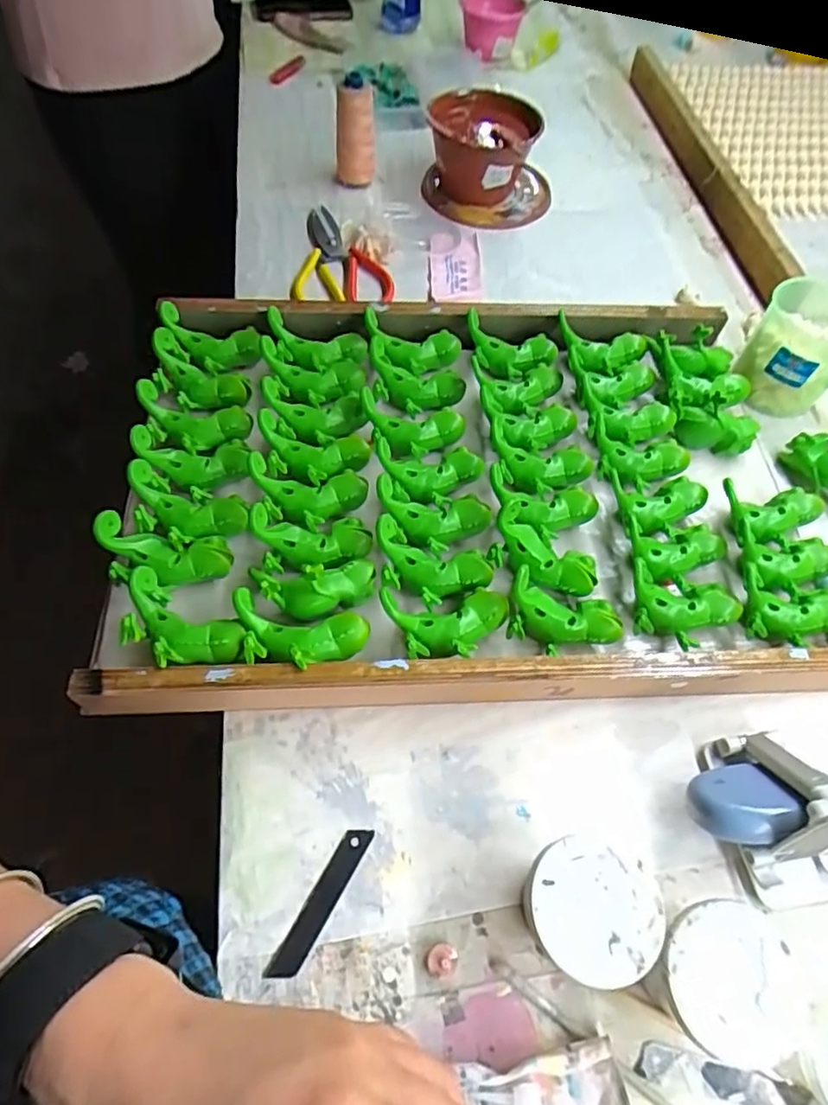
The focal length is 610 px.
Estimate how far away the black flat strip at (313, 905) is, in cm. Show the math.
Edges: (365, 830), (276, 979)
Real size ~ 11.1 cm
Apparent size = sqrt((365 - 276)**2 + (979 - 830)**2) = 174 px
Depth = focal length * real size / apparent size = 610 * 11.1 / 174 = 38.9 cm
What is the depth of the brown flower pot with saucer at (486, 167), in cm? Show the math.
Edges: (486, 88), (486, 228)
Real size ~ 17.9 cm
Apparent size = 228 - 88 = 140 px
Depth = focal length * real size / apparent size = 610 * 17.9 / 140 = 78.0 cm
